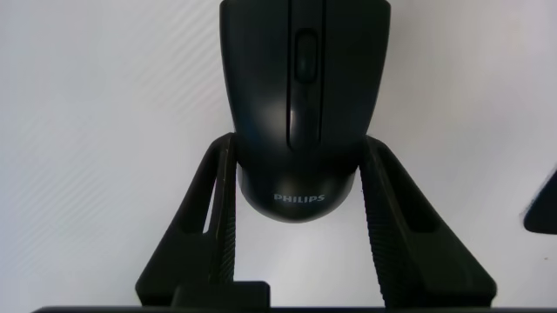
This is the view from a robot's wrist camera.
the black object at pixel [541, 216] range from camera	0.212 metres.
